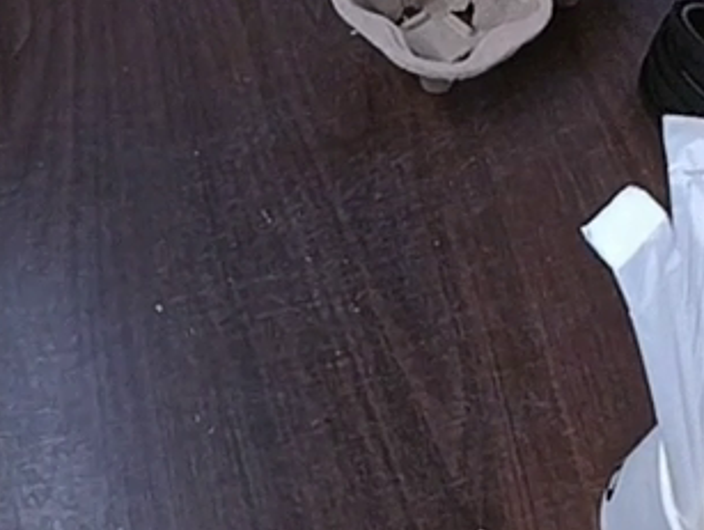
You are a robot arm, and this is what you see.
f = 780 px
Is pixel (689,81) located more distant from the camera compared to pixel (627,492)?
yes
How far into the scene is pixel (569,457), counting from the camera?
approximately 333 mm
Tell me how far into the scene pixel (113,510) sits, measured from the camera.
approximately 323 mm
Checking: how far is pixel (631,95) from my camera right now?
approximately 421 mm
